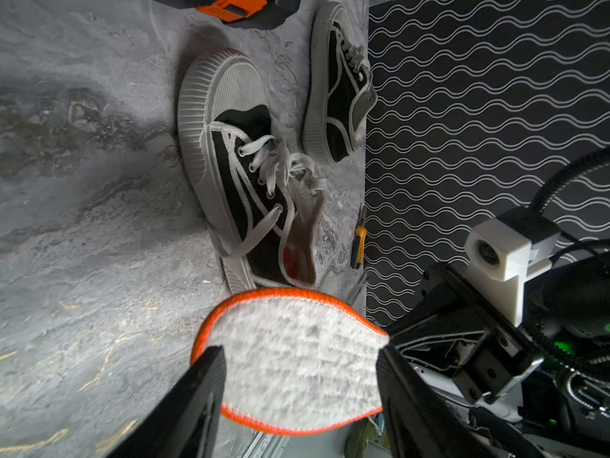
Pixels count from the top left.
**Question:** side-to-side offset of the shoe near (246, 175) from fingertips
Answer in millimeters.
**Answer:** left 49 millimeters

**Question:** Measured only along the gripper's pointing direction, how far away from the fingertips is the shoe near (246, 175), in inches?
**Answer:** about 5.9 inches

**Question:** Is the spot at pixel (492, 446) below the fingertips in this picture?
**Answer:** yes

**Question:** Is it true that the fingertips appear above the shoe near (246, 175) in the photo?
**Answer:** no

